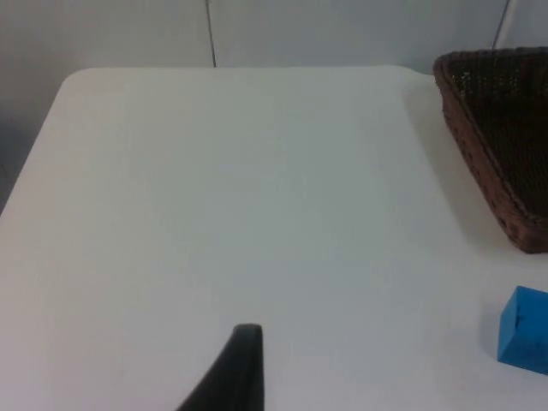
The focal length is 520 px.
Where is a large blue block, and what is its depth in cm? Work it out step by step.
Location: (524, 330)
Edges: (522, 287), (522, 368)
Apparent size = 368 − 287 = 81 px
Actual size ≈ 7.0 cm
Depth = focal length × actual size ÷ apparent size = 520 × 7.0 ÷ 81 = 44.9 cm
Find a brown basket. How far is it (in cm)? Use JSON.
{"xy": [501, 137], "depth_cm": 65.6}
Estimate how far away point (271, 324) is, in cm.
49.4
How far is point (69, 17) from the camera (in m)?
0.71
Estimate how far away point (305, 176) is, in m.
0.62
